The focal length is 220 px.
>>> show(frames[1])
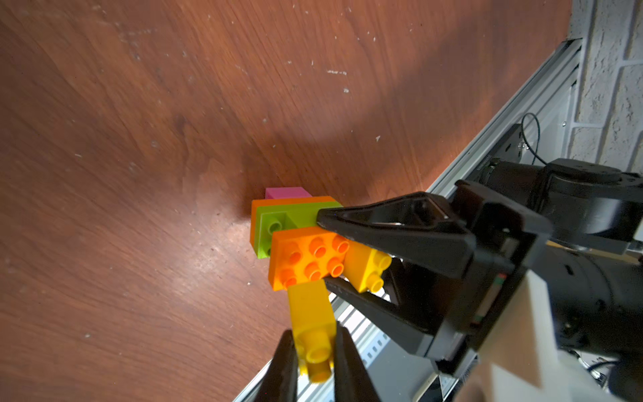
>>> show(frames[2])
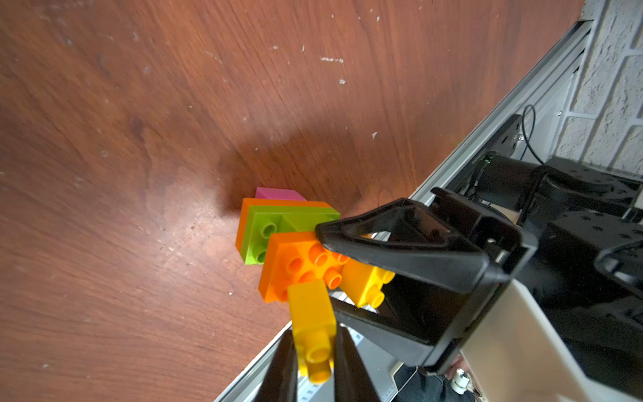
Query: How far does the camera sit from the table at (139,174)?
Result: Around 0.120 m.
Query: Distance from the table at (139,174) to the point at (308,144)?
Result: Around 0.104 m.
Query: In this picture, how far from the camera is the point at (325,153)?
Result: Around 0.181 m.
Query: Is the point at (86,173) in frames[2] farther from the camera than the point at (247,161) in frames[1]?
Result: No.
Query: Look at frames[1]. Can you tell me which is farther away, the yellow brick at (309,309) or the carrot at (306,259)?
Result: The carrot.
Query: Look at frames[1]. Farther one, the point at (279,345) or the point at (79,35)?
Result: The point at (79,35).
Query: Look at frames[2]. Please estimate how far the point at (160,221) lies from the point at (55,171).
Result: Around 0.048 m.
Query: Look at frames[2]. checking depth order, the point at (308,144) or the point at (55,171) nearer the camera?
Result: The point at (55,171).
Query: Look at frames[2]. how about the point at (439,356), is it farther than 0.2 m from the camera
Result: No.
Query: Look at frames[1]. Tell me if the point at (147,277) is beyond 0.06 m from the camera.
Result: Yes.
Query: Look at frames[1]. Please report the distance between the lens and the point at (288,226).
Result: Around 0.148 m.
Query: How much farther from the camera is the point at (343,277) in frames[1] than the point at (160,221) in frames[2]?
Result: 0.022 m.
